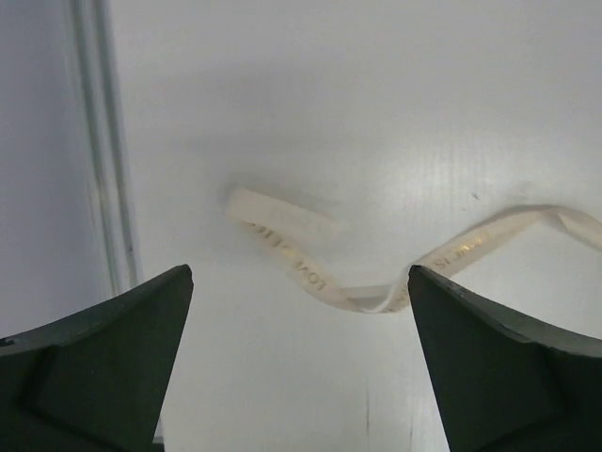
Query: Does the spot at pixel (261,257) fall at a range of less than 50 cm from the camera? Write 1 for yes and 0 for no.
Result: 1
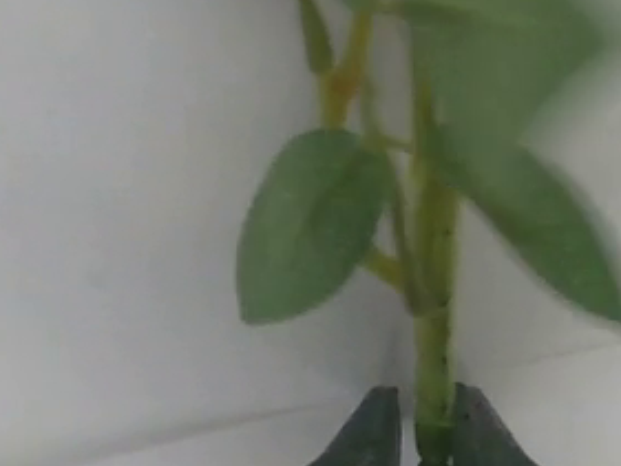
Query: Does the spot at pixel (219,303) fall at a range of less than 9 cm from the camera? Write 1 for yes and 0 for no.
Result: 0
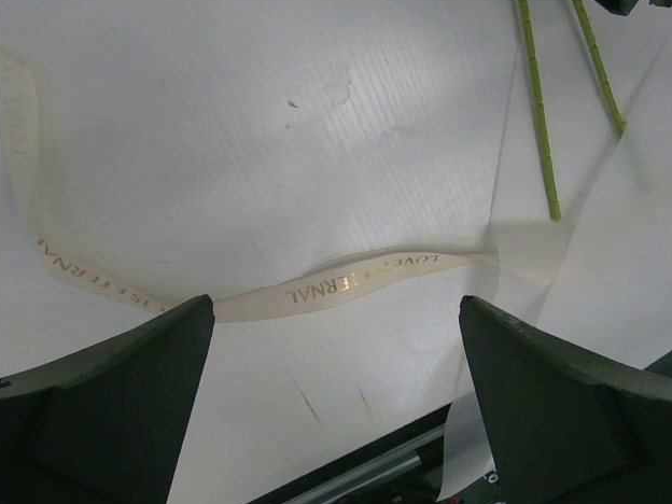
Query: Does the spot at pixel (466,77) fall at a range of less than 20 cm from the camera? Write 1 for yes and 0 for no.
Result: 0
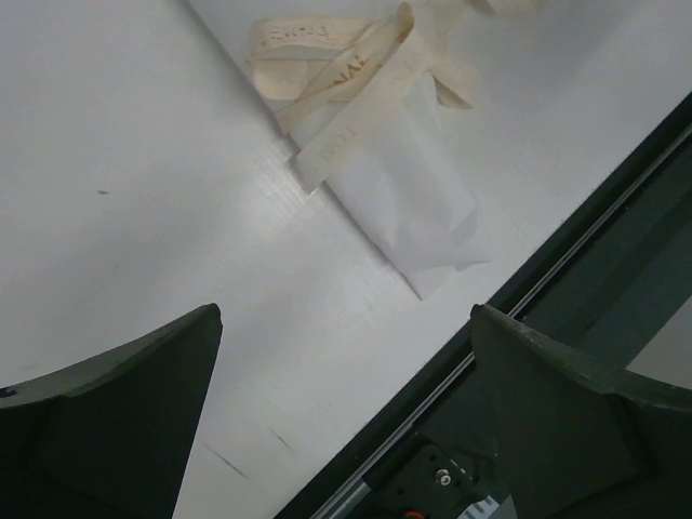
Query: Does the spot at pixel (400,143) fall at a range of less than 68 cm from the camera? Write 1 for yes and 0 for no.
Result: 1
